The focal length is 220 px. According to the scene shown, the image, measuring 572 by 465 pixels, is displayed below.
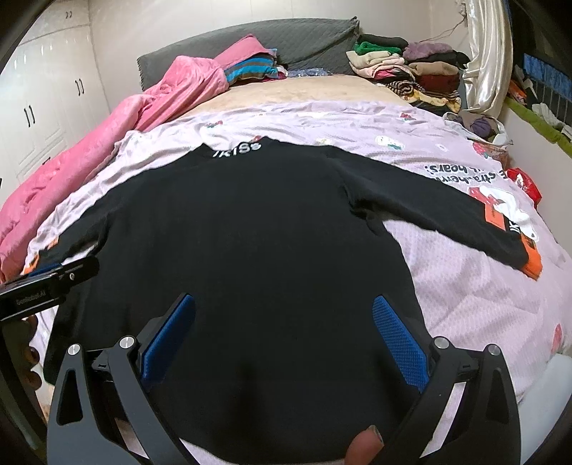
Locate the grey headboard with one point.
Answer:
(286, 43)

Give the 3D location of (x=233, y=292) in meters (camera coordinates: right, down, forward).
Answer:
(-0.045, 0.051, 0.188)

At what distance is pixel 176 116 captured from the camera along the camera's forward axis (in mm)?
884

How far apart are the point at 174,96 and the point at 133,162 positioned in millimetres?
725

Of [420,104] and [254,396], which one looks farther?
[420,104]

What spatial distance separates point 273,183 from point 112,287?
25.4 cm

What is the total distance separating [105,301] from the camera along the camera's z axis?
17.9cm

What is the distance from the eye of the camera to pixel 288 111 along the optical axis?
589 mm

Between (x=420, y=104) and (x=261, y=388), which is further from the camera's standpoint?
(x=420, y=104)

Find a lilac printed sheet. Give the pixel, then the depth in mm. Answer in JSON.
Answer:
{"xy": [465, 286], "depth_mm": 158}

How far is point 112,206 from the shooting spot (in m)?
0.31

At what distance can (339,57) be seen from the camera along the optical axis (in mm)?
1434

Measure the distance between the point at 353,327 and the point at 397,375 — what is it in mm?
55

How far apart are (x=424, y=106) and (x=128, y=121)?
1.85 meters

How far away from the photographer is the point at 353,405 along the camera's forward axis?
0.379 feet

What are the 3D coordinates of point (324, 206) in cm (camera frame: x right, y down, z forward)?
(4.8, -3.4, 26.3)

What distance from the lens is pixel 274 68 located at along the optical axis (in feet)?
4.34

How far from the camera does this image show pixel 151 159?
0.42 metres

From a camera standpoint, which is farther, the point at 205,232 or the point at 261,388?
the point at 205,232
